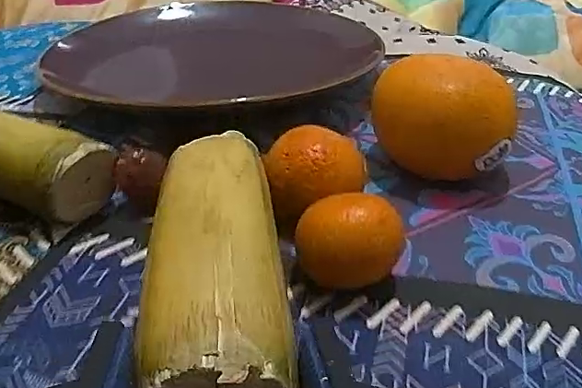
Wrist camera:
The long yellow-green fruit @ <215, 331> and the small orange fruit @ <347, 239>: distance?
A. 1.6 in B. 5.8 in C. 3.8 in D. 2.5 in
D.
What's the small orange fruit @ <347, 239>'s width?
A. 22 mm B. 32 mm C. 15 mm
B.
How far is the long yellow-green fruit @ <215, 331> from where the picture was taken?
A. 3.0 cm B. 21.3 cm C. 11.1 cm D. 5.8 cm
C.
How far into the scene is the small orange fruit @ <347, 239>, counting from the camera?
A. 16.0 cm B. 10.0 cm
A.
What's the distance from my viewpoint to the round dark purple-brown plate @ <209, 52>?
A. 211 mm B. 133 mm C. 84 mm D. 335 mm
D.
